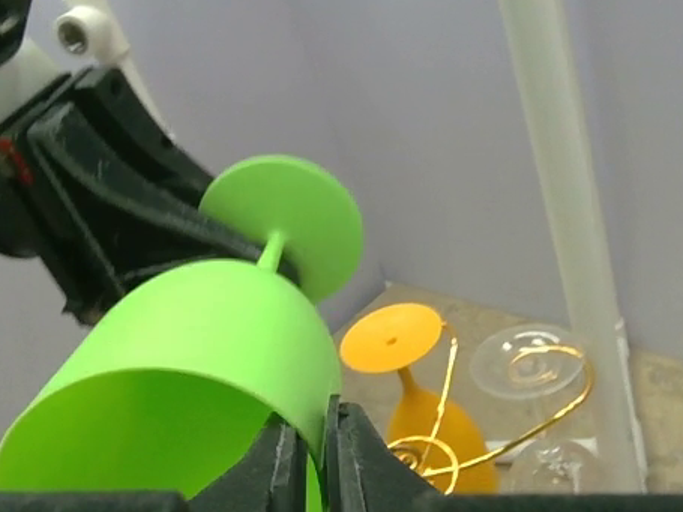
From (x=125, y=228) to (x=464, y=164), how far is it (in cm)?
67.2

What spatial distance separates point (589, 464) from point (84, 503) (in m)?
0.46

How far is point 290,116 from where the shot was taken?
998 millimetres

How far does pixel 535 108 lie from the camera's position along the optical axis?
0.33 meters

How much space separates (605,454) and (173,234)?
328mm

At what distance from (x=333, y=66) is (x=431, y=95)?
181 mm

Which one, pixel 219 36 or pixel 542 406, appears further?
pixel 219 36

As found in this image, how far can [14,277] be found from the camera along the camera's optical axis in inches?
30.76

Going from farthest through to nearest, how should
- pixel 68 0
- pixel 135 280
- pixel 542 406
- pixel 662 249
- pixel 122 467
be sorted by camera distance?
pixel 662 249, pixel 68 0, pixel 542 406, pixel 135 280, pixel 122 467

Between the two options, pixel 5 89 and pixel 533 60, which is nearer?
pixel 5 89

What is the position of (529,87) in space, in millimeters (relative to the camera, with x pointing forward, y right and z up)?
(320, 91, 82)

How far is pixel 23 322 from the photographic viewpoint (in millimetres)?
797

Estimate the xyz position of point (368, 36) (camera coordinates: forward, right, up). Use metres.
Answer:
(0.878, 0.036, 0.293)

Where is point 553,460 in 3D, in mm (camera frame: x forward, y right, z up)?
(440, 143, -138)

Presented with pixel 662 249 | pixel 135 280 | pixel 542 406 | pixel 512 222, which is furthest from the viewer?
pixel 512 222

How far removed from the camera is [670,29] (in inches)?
23.64

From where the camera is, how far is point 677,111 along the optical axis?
0.64 m

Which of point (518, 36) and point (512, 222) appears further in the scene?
point (512, 222)

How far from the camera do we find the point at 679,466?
0.69 meters

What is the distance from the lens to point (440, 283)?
1.07 metres

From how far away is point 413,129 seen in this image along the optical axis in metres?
0.92

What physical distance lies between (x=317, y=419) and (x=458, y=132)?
2.558 ft

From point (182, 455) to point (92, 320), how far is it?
14.5cm
